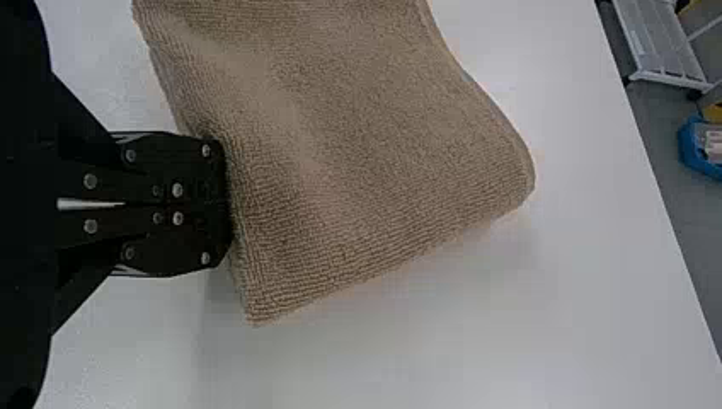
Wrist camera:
Between the spot at [690, 21] and the spot at [656, 161], the one that lies farther from the camera is the spot at [690, 21].
As the crow flies, the spot at [658, 24] to the spot at [663, 144] is 0.6 metres.
Measured in 3D, the distance from the spot at [690, 21] to the spot at [656, 161] is 0.8 metres.
The camera's distance to the spot at [664, 51] comes out to 1.6 metres.
